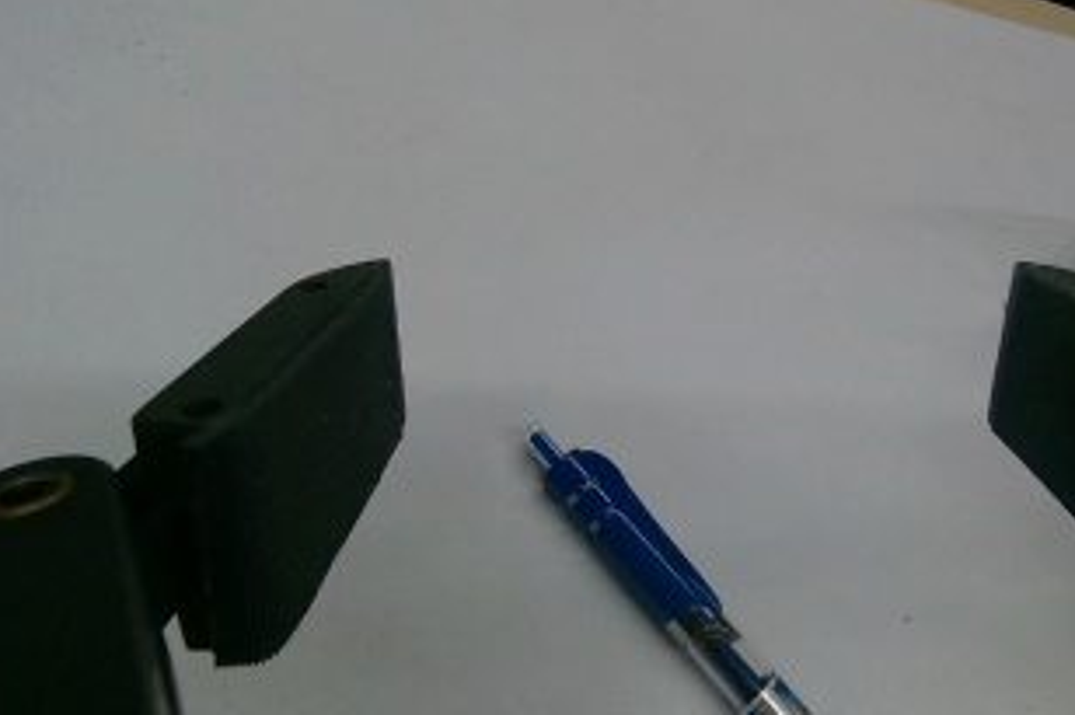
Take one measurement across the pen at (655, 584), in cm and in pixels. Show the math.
Actual size ≈ 1.5 cm
Opposite edges: (635, 601), (687, 559)
Apparent size = sqrt((687 - 635)^2 + (601 - 559)^2) = 67 px
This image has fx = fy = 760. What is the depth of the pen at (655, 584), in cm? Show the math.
Distance from the camera = focal length * actual size / apparent size = 760 * 1.5 / 67 = 17.0 cm
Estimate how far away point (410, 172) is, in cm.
22.5
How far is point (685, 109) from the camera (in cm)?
29.5
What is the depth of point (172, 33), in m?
0.223
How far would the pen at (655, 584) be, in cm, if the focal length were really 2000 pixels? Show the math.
Distance from the camera = focal length * actual size / apparent size = 2000 * 1.5 / 67 = 44.8 cm
